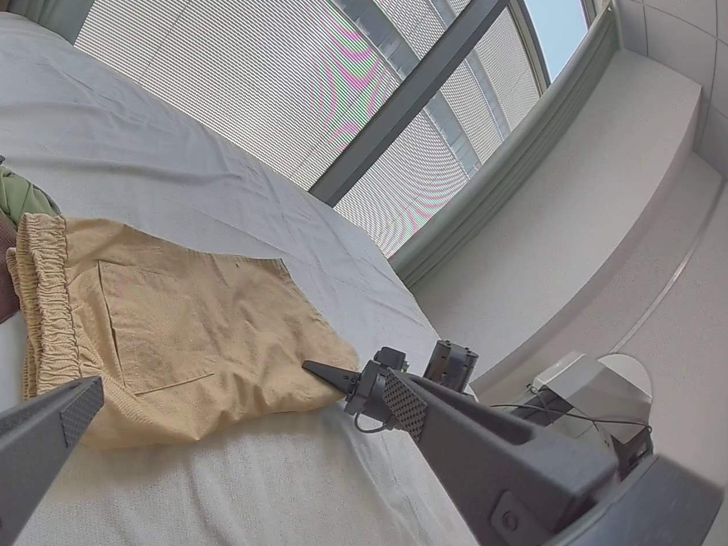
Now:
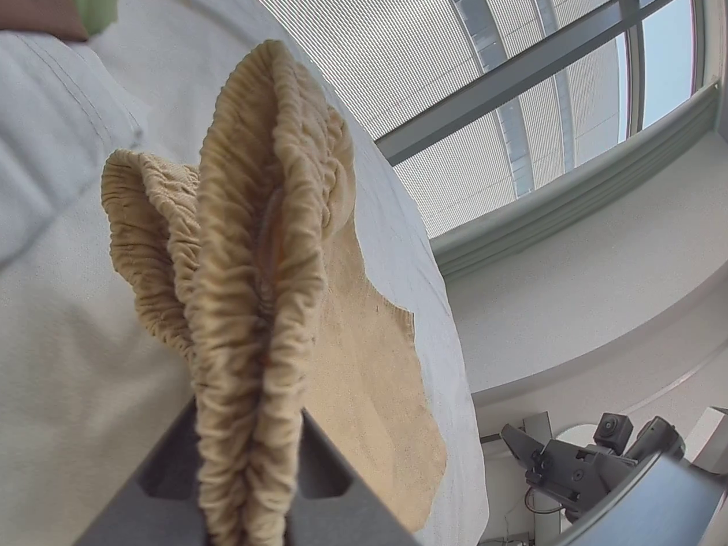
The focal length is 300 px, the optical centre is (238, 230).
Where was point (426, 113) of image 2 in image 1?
[359, 130]
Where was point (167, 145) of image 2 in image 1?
hidden
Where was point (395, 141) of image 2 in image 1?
[338, 163]
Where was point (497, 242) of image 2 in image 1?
[462, 221]
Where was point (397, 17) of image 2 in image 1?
[307, 56]
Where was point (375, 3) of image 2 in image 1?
[285, 50]
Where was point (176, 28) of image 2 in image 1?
[116, 181]
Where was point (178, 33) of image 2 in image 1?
[119, 185]
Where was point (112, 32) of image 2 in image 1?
hidden
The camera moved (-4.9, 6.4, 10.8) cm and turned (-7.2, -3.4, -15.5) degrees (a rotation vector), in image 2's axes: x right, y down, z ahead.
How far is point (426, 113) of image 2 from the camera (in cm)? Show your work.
Same point in image 1: (359, 130)
Lens distortion: too large to triangulate
Estimated depth ≈ 122.7 cm
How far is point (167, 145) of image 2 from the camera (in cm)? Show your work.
Same point in image 1: hidden, so can't triangulate
Estimated depth ≈ 20.8 cm
